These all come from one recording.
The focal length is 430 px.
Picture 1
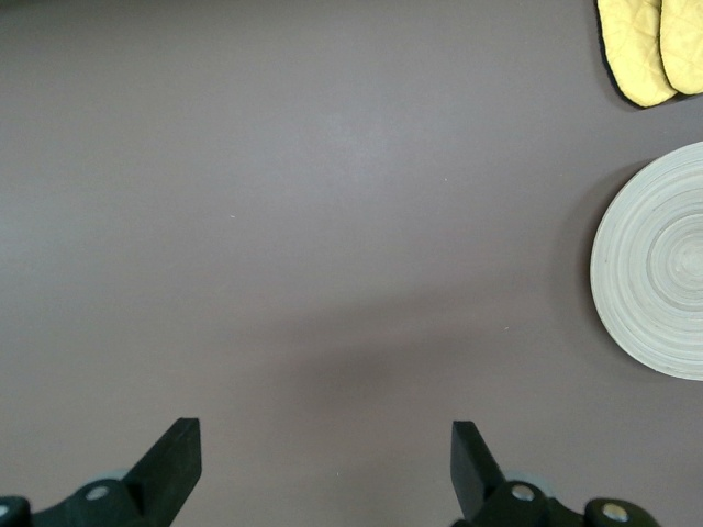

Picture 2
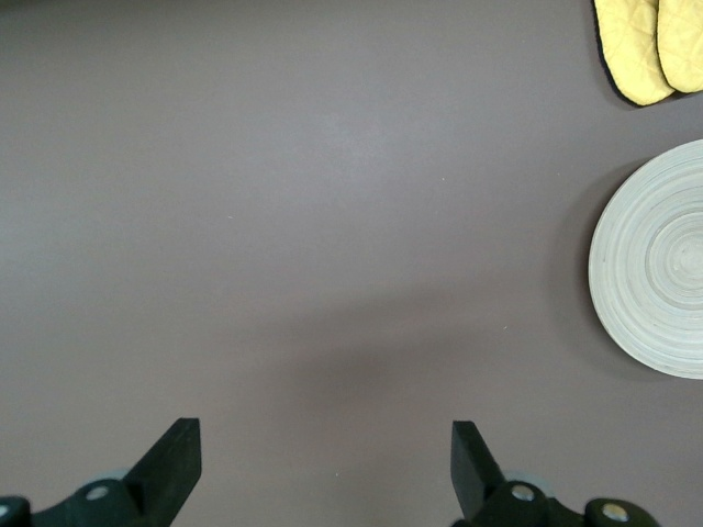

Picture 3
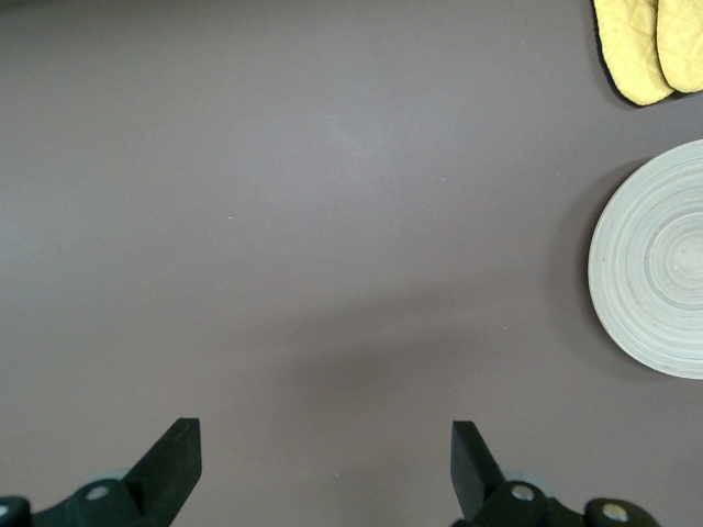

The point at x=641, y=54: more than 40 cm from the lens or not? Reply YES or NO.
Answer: YES
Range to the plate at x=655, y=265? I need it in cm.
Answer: 53.1 cm
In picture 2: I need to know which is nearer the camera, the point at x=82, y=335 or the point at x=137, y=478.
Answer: the point at x=137, y=478
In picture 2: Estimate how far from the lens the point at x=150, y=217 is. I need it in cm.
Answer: 56.0 cm
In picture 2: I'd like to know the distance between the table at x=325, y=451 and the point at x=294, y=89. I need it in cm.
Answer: 48.7 cm
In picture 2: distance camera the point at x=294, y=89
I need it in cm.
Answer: 53.4 cm
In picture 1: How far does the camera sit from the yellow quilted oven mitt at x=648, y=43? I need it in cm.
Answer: 50.2 cm
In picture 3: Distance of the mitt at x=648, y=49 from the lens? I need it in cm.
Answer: 50.0 cm
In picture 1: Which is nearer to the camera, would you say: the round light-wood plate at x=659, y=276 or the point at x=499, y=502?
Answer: the point at x=499, y=502
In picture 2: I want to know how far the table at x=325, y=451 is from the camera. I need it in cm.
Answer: 59.6 cm
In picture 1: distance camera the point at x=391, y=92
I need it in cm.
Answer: 53.2 cm
